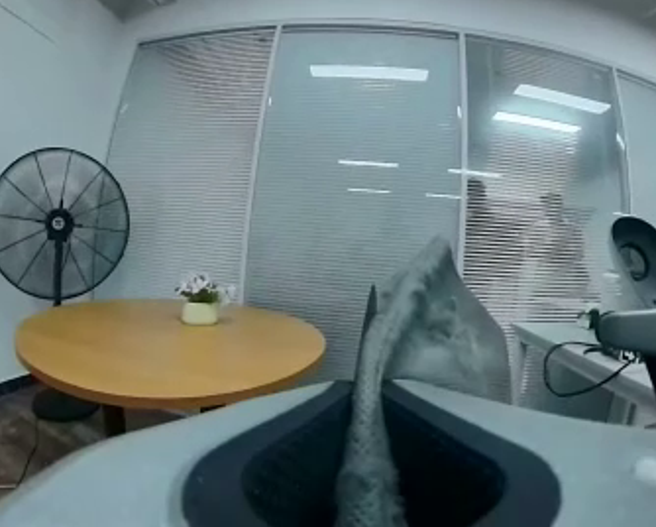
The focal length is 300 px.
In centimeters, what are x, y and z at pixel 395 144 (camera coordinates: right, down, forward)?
(34.3, -61.3, 142.1)

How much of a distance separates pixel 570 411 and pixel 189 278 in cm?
206.1

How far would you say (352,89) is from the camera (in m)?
1.44

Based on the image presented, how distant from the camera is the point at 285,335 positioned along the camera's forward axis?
1.03 metres

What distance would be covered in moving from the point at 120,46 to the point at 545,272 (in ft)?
10.45

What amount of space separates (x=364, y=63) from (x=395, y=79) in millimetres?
204

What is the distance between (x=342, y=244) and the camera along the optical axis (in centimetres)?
147.2

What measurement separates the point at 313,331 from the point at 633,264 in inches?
51.76

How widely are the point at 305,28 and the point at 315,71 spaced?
341 millimetres

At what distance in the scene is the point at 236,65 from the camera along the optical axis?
5.051ft

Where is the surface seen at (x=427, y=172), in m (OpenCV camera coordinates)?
(0.501, -0.464, 1.403)

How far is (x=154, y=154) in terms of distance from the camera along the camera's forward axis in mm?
1622

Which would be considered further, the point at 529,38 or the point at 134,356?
the point at 529,38

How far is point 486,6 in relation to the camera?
131.4 centimetres

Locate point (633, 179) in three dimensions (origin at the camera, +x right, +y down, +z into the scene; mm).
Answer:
(1867, -479, 1226)

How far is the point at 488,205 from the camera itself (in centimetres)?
136.4

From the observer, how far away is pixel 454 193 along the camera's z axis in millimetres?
1388

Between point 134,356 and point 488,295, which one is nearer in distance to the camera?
point 134,356

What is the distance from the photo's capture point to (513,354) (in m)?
1.32

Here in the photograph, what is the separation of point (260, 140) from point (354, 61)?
69.4cm

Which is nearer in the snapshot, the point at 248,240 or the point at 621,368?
the point at 621,368
